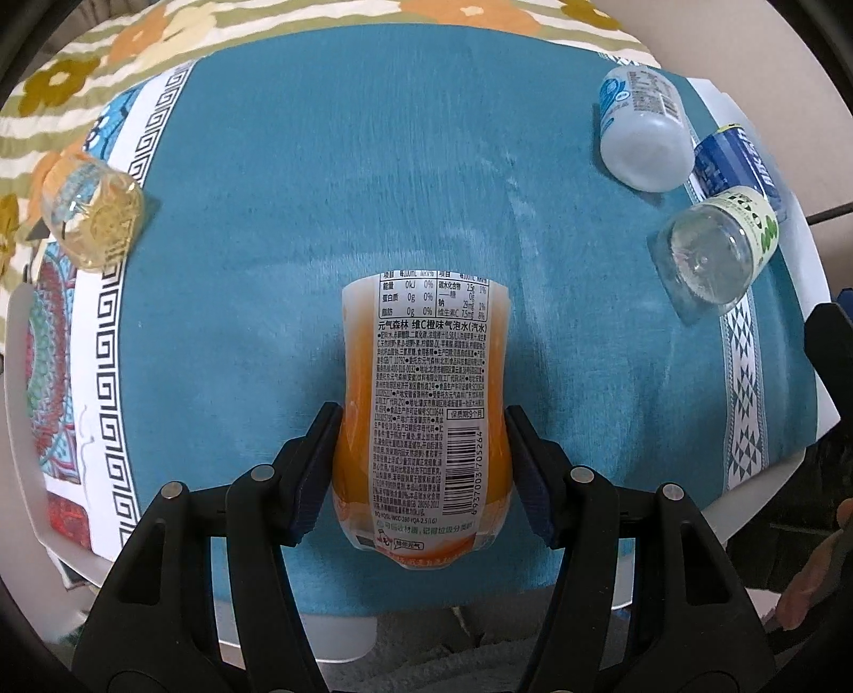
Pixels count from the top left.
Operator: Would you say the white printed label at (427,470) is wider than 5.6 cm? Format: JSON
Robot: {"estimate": false}
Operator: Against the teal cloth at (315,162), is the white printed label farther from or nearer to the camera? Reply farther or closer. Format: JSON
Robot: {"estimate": "closer"}
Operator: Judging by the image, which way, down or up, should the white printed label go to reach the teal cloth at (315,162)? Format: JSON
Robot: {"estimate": "up"}
